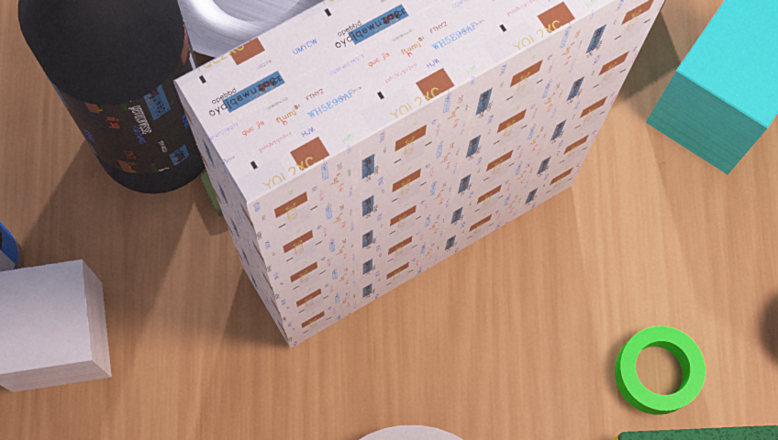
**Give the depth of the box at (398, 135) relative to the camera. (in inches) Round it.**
20

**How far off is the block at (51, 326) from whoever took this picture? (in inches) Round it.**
28

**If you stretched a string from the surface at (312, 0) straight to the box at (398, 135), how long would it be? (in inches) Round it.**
13

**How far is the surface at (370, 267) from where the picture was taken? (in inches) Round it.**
27

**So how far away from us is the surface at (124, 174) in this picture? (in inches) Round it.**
30

